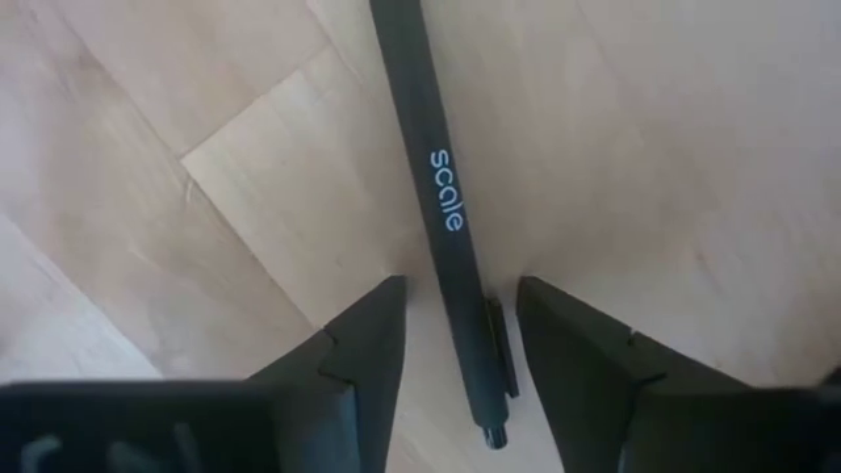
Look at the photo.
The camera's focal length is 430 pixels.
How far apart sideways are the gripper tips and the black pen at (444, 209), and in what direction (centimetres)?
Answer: 0.5 cm left
